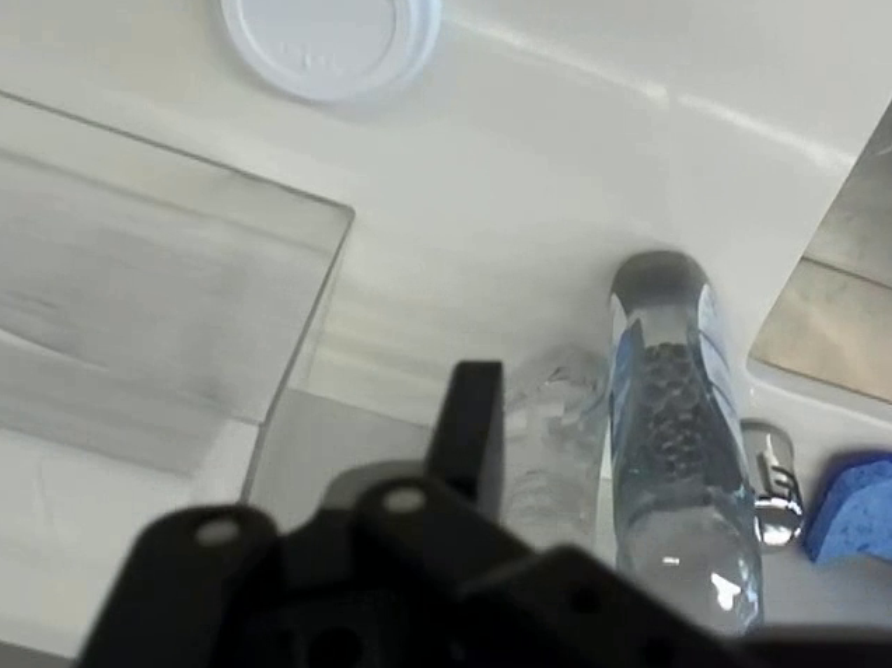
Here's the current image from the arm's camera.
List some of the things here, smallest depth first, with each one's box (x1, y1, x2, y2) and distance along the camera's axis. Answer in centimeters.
- clear plastic bottle: [609, 252, 762, 634], 35.7 cm
- clear plastic bottle: [501, 346, 608, 550], 48.2 cm

